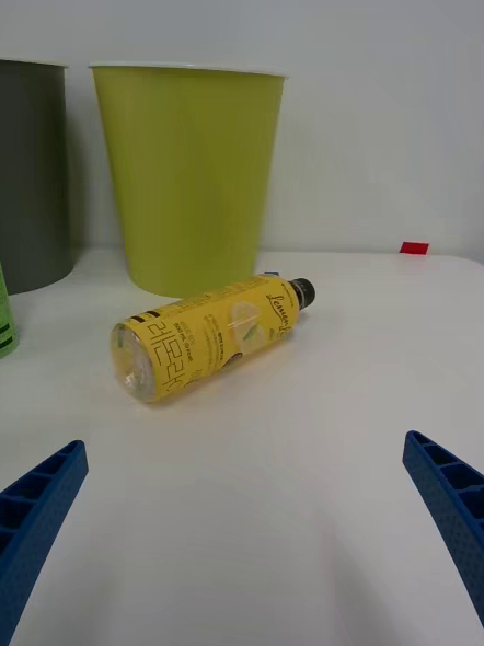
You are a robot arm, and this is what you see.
- camera range to the gray bin at pixel (24,171): 42.8 centimeters
- distance between the surface at (427,644) and the light green bin at pixel (189,175): 38.8 centimeters
- further back: the surface at (27,468) or the yellow bottle at pixel (207,336): the yellow bottle at pixel (207,336)
- closer one (the surface at (35,390), the surface at (131,215)): the surface at (35,390)
- nearest pick (the surface at (148,387), the light green bin at pixel (189,175)): the surface at (148,387)
- the surface at (283,591) z-depth: 20.5 centimeters
- the surface at (427,644) z-depth: 18.7 centimeters
